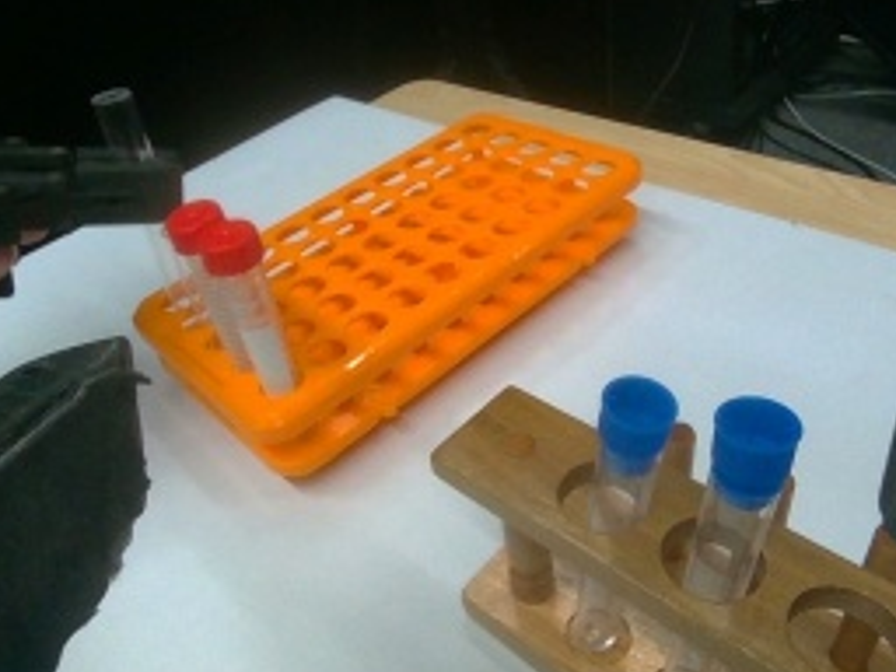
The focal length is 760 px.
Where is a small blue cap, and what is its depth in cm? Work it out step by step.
Position in the image: (757, 425)
Opposite edges: (749, 509), (760, 398)
Apparent span = √((760 − 749)² + (509 − 398)²) = 112 px
Physical span ≈ 2.3 cm
Distance from the camera = focal length × physical span / apparent span = 760 × 2.3 / 112 = 15.6 cm
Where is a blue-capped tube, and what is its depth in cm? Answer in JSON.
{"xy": [638, 404], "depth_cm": 16.5}
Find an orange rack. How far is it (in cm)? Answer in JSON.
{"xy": [432, 250], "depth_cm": 35.7}
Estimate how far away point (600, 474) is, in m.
0.179
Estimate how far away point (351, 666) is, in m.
0.256
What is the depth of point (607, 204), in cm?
38.0
